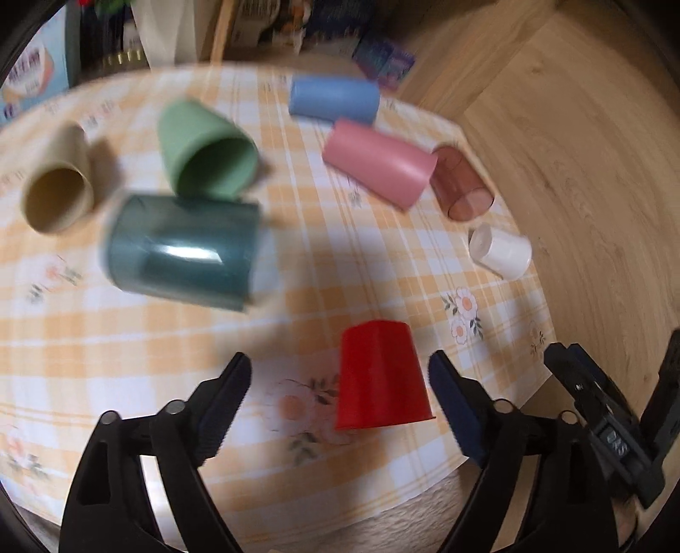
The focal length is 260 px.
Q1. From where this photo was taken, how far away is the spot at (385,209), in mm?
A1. 273 mm, roughly.

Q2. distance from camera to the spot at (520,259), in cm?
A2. Around 26.6 cm.

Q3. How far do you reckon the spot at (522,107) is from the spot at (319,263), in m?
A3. 0.535 m

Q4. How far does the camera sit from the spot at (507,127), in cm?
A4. Estimated at 39.4 cm.

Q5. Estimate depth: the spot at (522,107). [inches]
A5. The spot at (522,107) sits about 13.5 in away.

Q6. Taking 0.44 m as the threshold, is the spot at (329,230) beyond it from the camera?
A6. no

